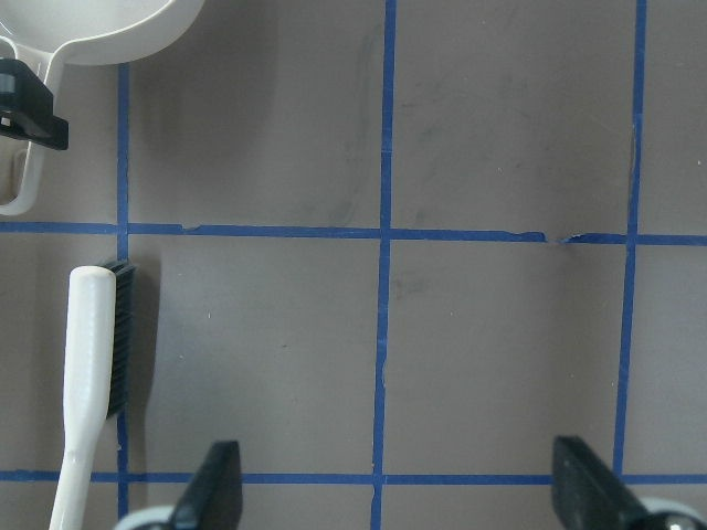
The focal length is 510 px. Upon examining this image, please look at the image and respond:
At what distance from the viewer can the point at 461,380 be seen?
49.1 cm

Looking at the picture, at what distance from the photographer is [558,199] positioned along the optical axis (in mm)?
482

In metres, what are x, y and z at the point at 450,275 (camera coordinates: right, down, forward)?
(0.085, 0.013, 0.484)

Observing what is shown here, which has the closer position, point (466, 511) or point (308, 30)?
point (308, 30)

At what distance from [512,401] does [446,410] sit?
0.209 feet

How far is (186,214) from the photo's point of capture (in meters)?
0.473

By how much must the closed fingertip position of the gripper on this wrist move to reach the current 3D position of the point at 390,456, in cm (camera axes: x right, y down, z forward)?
(1.9, 12.9, 33.4)

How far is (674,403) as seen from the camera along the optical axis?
0.498m

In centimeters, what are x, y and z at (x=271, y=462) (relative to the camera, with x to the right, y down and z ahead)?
(-8.5, 19.3, 49.0)

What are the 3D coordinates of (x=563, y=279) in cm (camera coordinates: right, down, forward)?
(19.4, 1.8, 48.7)

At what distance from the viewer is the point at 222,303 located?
0.479 metres

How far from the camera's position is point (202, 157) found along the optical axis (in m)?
0.470

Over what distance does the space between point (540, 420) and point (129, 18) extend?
53.5 centimetres

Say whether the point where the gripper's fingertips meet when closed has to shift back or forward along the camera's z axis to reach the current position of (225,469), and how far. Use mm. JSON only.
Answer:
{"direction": "back", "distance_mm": 31}

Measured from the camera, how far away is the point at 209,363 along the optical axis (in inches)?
19.01

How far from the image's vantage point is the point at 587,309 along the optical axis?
490mm

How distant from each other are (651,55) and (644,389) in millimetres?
318

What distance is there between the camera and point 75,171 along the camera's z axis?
18.39 inches

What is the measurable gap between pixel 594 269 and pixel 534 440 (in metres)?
0.175

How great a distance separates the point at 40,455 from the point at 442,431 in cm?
38.5

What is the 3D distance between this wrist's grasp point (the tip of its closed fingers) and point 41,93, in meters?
0.311

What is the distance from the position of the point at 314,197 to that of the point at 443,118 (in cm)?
14.0

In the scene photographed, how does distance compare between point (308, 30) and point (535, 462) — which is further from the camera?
point (535, 462)

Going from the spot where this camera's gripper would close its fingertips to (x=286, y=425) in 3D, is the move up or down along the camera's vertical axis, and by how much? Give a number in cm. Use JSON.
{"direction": "down", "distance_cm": 9.7}
